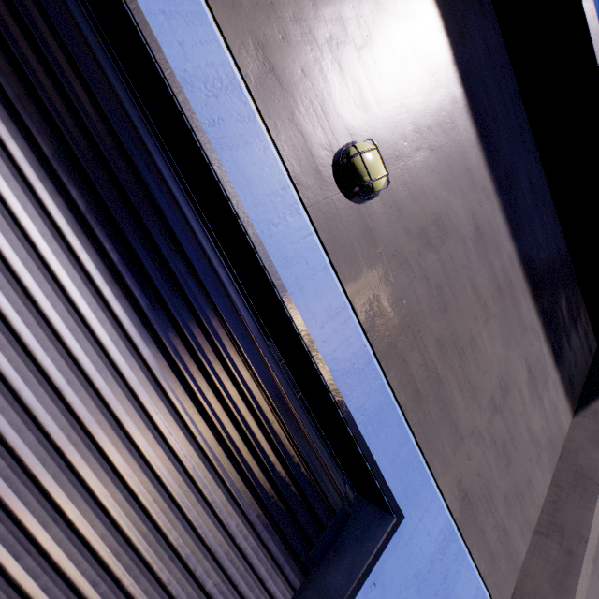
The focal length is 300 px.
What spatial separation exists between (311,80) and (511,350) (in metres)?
3.68

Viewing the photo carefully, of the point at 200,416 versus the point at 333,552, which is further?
the point at 333,552

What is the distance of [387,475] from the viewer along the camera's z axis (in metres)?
2.33

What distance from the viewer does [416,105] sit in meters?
3.06

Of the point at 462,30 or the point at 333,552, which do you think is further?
the point at 462,30

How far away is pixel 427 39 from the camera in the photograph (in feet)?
10.9

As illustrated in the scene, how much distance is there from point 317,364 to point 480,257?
2.61m

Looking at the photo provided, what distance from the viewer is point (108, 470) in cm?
164

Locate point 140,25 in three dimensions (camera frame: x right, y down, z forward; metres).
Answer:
(-0.87, -1.50, 1.65)

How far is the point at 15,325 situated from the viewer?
4.91ft

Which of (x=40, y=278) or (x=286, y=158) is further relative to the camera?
(x=286, y=158)

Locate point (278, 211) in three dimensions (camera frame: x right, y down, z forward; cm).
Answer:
(-14, -60, 202)

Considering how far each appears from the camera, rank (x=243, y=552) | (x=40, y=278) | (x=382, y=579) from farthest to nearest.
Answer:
(x=382, y=579) > (x=243, y=552) > (x=40, y=278)

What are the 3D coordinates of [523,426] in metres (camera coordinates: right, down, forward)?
(2.73, 1.55, 3.65)

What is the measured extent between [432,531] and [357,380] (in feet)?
5.11

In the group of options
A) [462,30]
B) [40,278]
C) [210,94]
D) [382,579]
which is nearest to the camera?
[40,278]

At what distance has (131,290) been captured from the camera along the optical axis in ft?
5.88

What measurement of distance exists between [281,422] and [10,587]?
1.54 m

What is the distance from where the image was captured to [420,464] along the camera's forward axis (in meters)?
2.55

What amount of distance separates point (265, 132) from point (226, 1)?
33.9 inches

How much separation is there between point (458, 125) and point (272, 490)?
13.8 feet

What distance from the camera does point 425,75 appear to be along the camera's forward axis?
3.22 meters

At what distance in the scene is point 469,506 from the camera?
9.43ft
